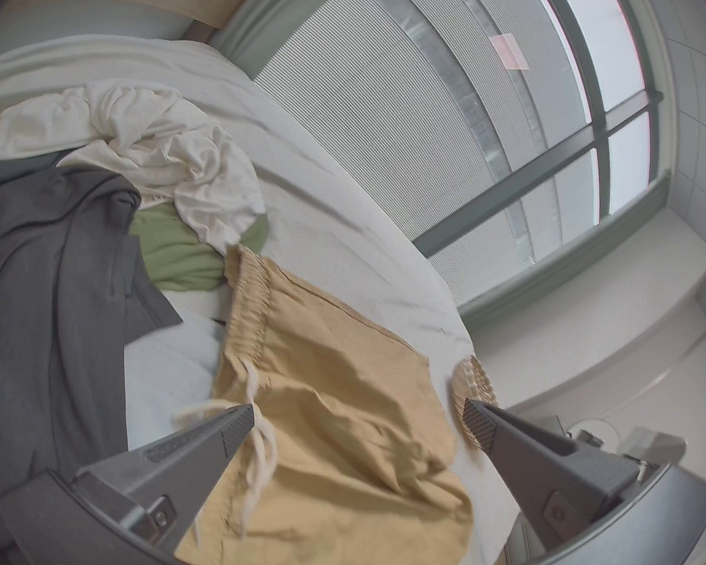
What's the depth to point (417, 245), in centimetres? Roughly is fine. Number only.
148
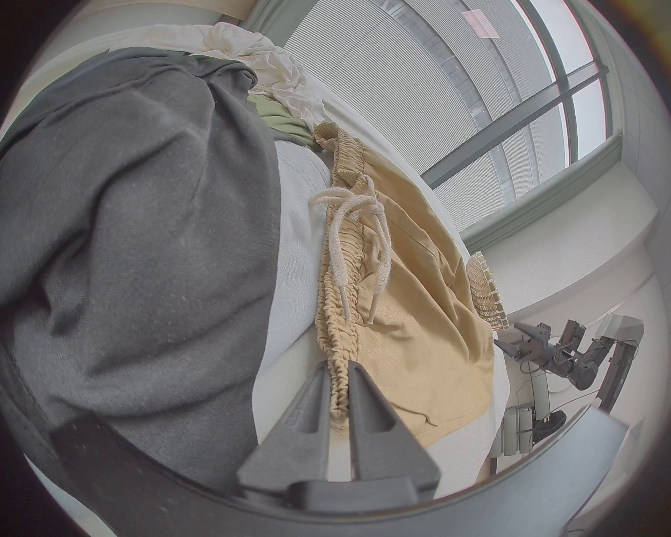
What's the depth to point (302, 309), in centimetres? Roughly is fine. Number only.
10
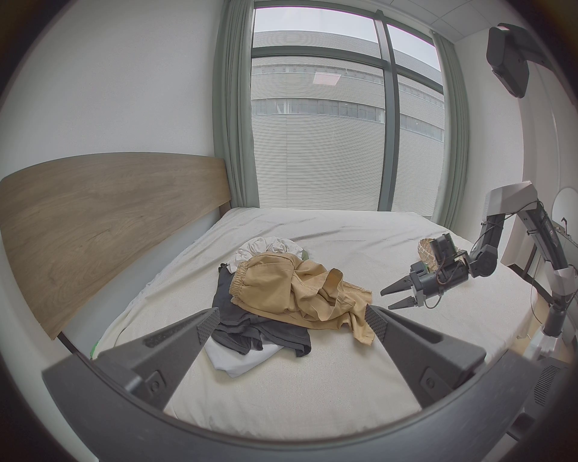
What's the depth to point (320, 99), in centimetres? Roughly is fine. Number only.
119
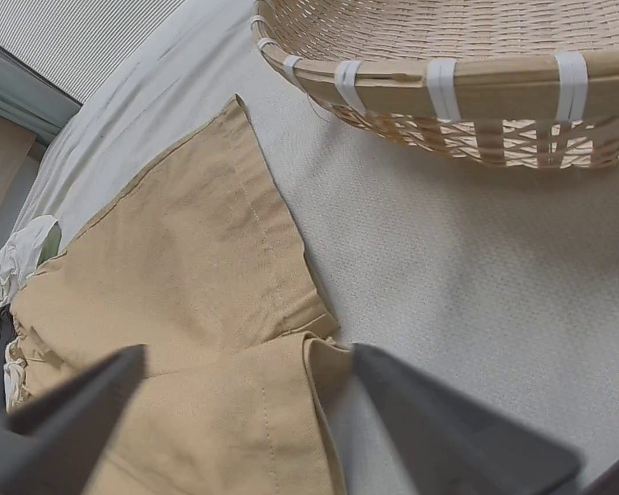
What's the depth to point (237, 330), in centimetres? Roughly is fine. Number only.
16
